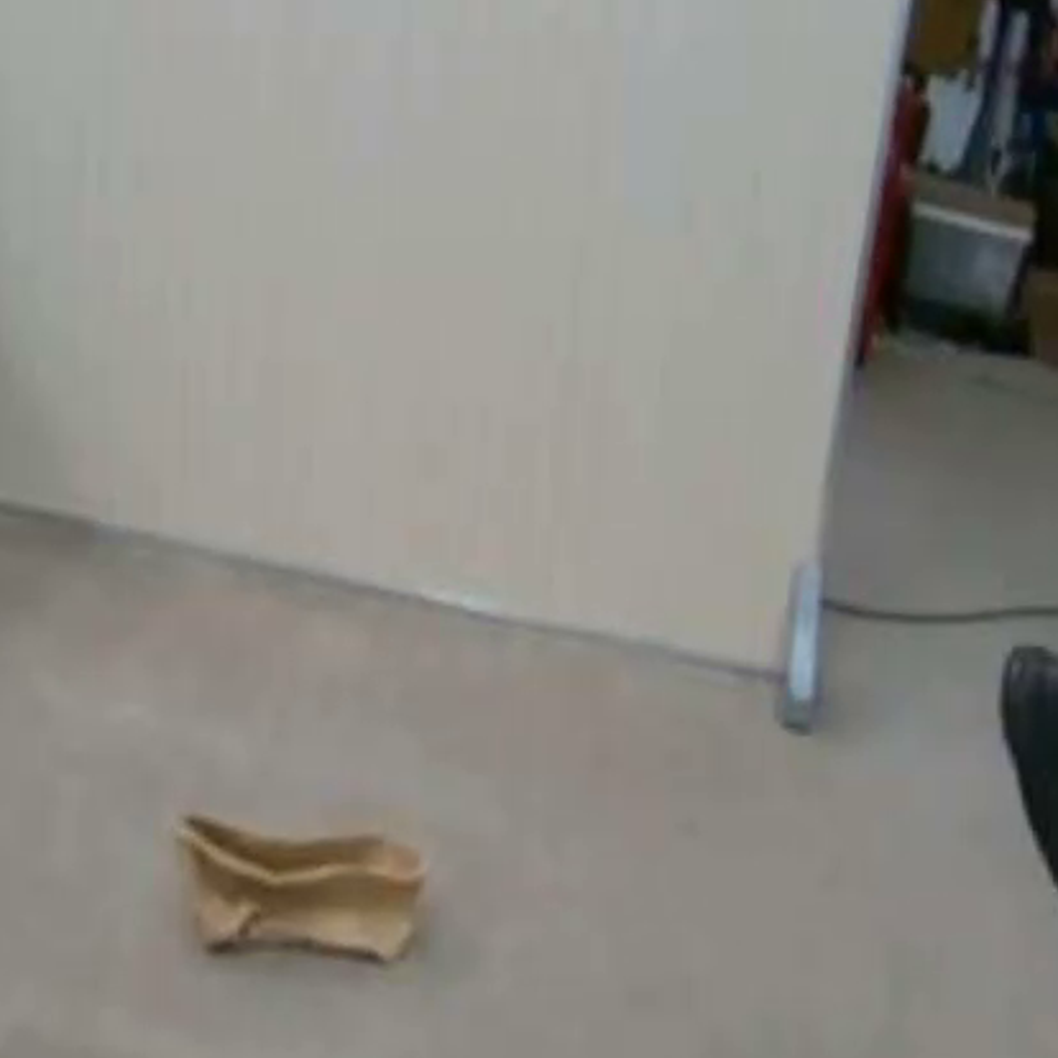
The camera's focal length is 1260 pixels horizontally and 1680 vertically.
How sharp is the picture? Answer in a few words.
Blurry and low in detail
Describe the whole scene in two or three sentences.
A crumpled tan item that looks like a paper bag lies on a plain greyish-beige floor in front of a large pale panel with a metallic edge and foot. To the right of the panel, a dark cable runs along the floor and a cluttered area with boxes or bins and a red object is partly visible behind. Part of a black object pokes in at the right edge.
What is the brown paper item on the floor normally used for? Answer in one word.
Carrying
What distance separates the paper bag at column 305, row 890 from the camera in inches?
about 38.7 inches
